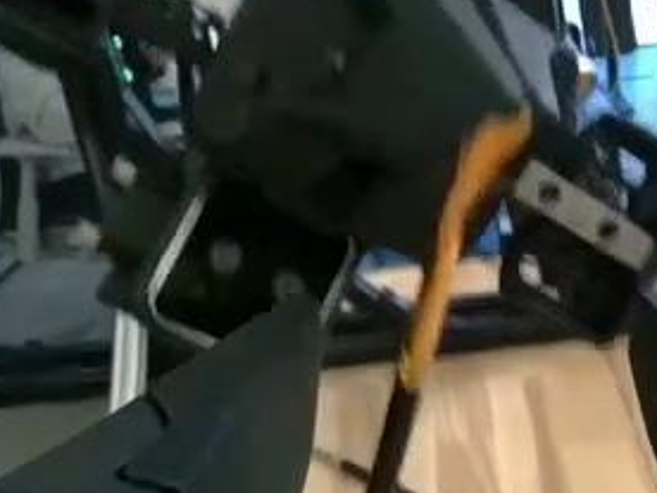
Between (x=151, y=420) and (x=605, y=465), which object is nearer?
(x=151, y=420)

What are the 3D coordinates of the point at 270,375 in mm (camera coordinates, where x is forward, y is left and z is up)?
(82, 6, -13)

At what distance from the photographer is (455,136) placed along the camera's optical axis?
0.110 m

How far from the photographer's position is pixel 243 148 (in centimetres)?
15.8

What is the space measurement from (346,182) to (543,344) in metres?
0.530

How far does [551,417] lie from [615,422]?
0.047 metres

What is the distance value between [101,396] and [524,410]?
37.5cm

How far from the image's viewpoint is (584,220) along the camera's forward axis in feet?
0.616

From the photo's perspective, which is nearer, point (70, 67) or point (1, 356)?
point (70, 67)

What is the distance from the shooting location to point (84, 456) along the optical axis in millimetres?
66

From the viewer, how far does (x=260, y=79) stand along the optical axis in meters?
0.152

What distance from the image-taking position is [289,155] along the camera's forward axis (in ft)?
0.518

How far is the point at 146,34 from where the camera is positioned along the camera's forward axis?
0.562 ft

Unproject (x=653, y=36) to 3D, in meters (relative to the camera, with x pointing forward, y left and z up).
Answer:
(4.104, -1.823, 1.174)

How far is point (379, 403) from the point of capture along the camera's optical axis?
0.627 metres

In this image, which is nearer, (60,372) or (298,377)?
(298,377)
